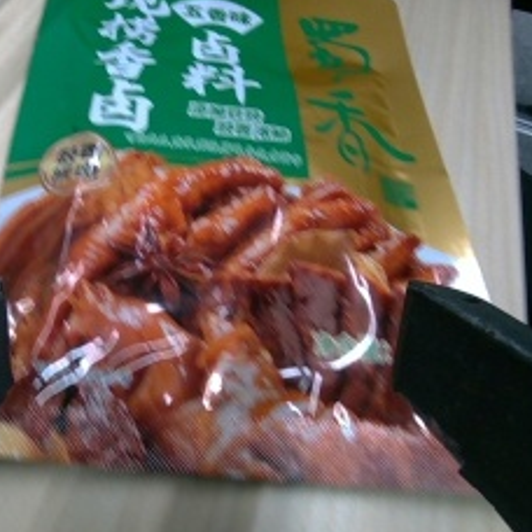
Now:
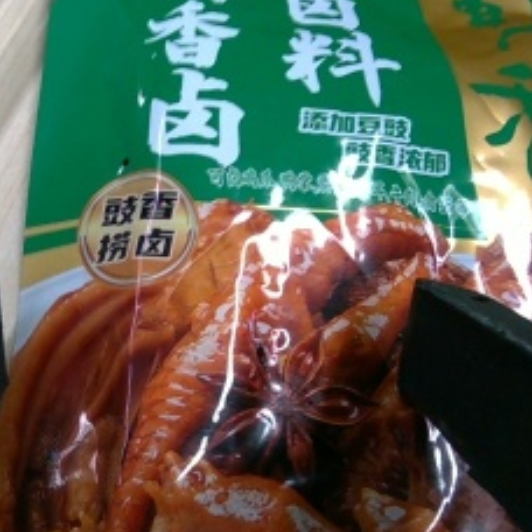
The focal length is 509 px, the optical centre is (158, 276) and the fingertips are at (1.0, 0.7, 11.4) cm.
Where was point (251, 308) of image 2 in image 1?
[144, 208]
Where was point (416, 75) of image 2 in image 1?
[270, 91]
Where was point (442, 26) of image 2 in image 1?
[298, 66]
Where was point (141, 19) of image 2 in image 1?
[92, 49]
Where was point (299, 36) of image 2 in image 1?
[195, 65]
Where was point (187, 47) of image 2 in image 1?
[120, 66]
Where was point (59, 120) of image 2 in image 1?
[35, 103]
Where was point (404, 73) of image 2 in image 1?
[263, 90]
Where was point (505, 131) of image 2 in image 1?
[326, 126]
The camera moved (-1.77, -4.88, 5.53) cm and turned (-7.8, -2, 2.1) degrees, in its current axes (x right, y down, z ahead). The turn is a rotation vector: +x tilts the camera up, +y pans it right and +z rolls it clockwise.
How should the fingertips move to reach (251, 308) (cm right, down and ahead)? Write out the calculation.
In image 1: (144, 208)
Lens distortion: small
Without the rotation = (144, 208) rotated by (7.8, 2, -2.1) degrees = (158, 136)
Parallax in y = 136 - 308 = -172 px
Pixels from centre = 136 - 276 = -140 px
Depth = (focal length * move down - pixels from centre * move ahead) / parallax = (509 * (-4.88) - (-140) * 5.53) / (-172) = (-2483.92 - (-774.2)) / (-172) = -1709.72 / (-172) = 9.9 cm
Right of the camera = (x - centre x) * depth / focal length = (251 - 158) * 9.9 / 509 = 1.8 cm
Down from the camera = (y - centre y) * depth / focal length = (308 - 276) * 9.9 / 509 = 0.6 cm
Offset = (right, down, depth) - fingertips = (1.8, 0.6, 9.9) - (1.0, 0.7, 11.4) = (0.8, -0.1, -1.5) cm
Between the fingers? yes
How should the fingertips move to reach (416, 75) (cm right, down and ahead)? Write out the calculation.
In image 1: (270, 91)
Lens distortion: small
Without the rotation = (270, 91) rotated by (7.8, 2, -2.1) degrees = (288, 1)
Parallax in x = 288 - 416 = -128 px
Pixels from centre = 288 - 158 = 130 px
Depth = (focal length * move right - pixels from centre * move ahead) / parallax = (509 * (-1.77) - 130 * 5.53) / (-128) = (-900.93 - 718.9) / (-128) = -1619.83 / (-128) = 12.7 cm
Right of the camera = (x - centre x) * depth / focal length = (416 - 158) * 12.7 / 509 = 6.4 cm
Down from the camera = (y - centre y) * depth / focal length = (75 - 276) * 12.7 / 509 = -5.0 cm
Offset = (right, down, depth) - fingertips = (6.4, -5.0, 12.7) - (1.0, 0.7, 11.4) = (5.4, -5.7, 1.3) cm
Between the fingers? no
